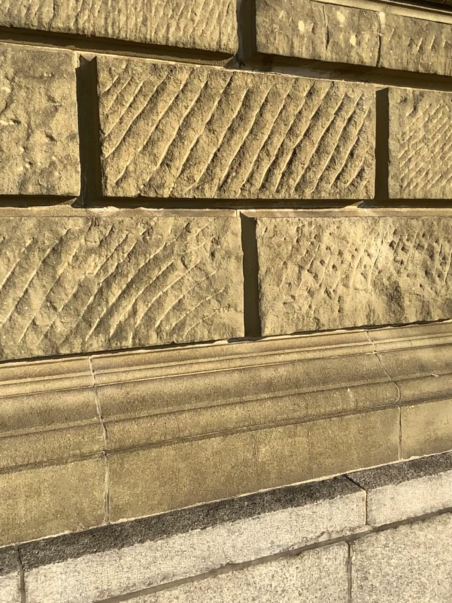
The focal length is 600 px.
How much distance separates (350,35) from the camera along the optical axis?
87.9 inches

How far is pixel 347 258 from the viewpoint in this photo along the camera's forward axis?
2.36 m

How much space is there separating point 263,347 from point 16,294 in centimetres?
93

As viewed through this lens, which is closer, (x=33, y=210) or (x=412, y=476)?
(x=33, y=210)

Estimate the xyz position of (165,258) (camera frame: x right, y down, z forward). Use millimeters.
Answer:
(-206, -148, 2018)

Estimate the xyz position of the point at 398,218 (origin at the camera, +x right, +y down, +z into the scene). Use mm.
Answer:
(713, -343, 2469)

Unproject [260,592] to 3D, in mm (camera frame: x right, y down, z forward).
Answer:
(114, 955, 2000)

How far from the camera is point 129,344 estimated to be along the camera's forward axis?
2.00 metres

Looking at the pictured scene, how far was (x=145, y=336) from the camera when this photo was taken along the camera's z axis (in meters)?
2.02

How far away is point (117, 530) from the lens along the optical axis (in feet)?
5.91

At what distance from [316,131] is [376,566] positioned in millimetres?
1612

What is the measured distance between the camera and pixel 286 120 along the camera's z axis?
216 cm

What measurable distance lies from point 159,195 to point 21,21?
669mm

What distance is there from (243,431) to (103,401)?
502mm

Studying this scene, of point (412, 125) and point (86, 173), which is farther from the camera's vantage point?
point (412, 125)

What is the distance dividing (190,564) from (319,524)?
481 millimetres

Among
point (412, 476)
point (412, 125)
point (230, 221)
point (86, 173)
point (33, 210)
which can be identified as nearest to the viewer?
point (33, 210)

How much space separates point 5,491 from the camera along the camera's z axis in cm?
175

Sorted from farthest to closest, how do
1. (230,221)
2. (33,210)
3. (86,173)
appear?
(230,221) → (86,173) → (33,210)

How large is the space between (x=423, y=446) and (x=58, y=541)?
147 centimetres

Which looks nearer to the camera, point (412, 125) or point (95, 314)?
point (95, 314)

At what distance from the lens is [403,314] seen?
8.30ft

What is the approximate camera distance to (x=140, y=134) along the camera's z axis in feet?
6.36
